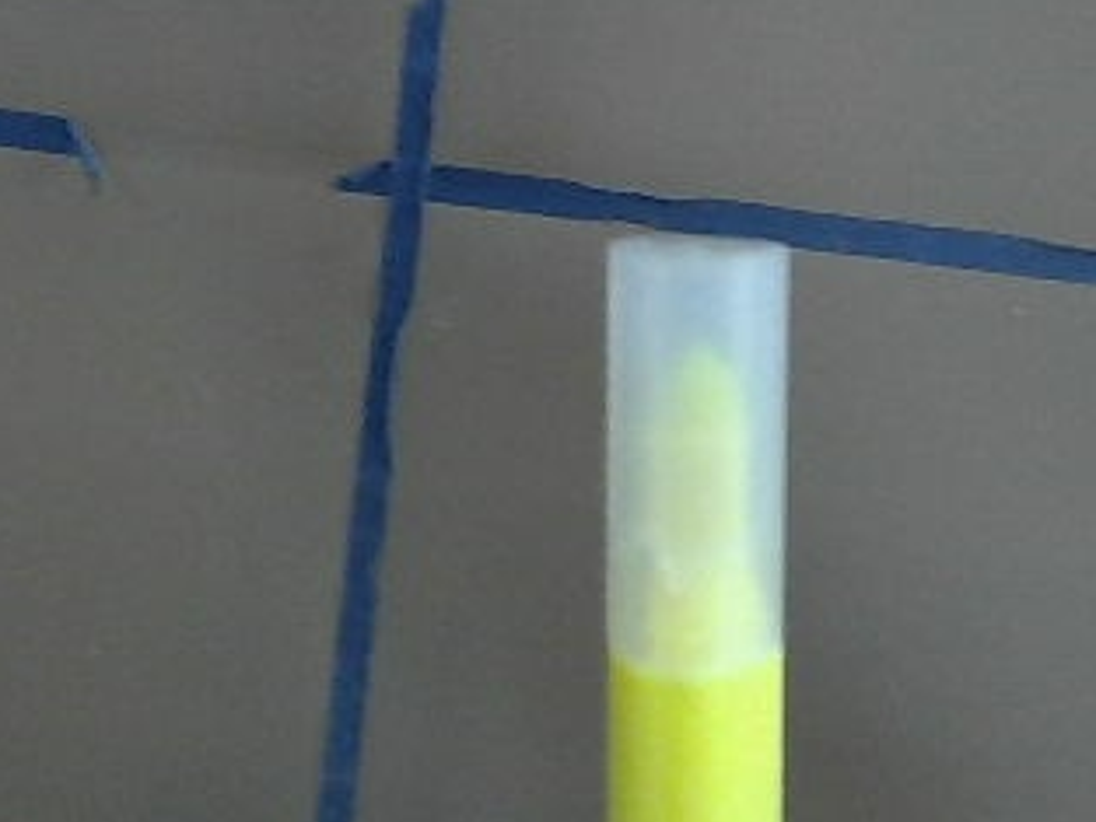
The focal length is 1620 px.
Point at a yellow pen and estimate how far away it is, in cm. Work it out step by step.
Location: (695, 309)
Edge pixels: (609, 627), (777, 628)
Size in pixels = sqrt((777 - 609)^2 + (628 - 627)^2) = 168 px
True size: about 1.4 cm
Distance from the camera = focal length * true size / size in pixels = 1620 * 1.4 / 168 = 13.5 cm
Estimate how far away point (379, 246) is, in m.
0.421
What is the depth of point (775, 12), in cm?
41.1
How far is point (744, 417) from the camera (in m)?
0.132
